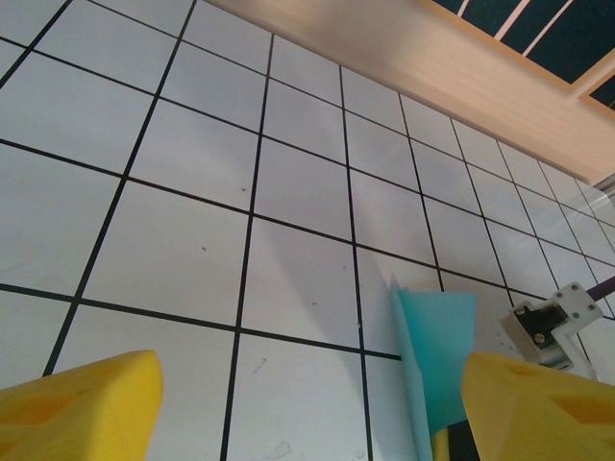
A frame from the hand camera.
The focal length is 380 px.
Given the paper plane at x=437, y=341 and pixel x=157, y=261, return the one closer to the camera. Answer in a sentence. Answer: Pixel x=157, y=261 is nearer the lens.
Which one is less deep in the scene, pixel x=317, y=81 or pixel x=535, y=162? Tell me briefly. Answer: Pixel x=317, y=81, by the look of it.
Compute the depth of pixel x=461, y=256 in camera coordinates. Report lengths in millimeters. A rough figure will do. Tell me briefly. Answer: Looks like 414 mm.
